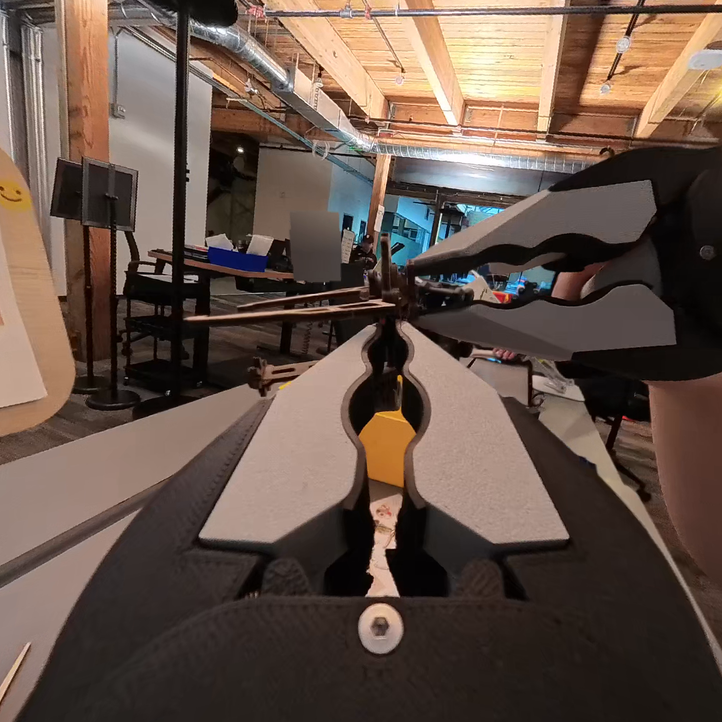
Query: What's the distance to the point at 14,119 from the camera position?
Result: ~3647mm.
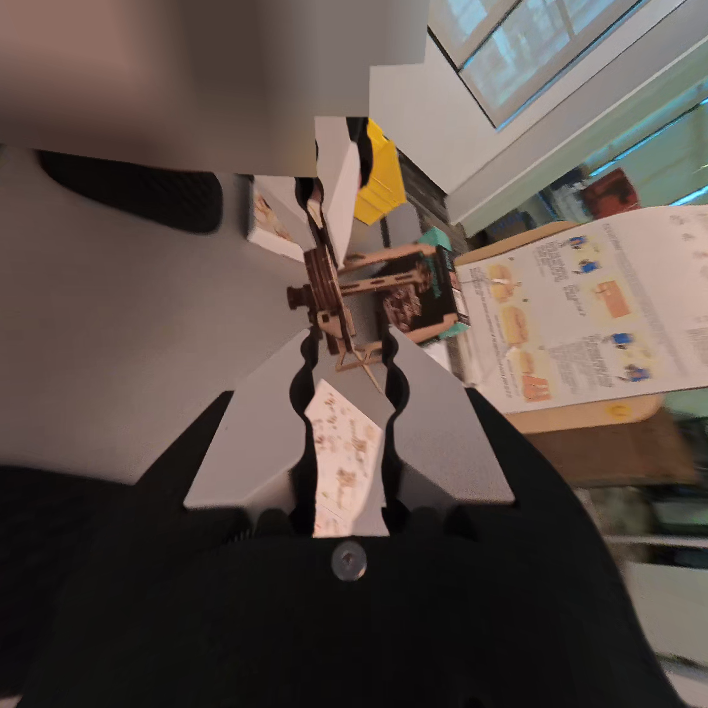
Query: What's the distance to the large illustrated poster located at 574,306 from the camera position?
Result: ~453mm.
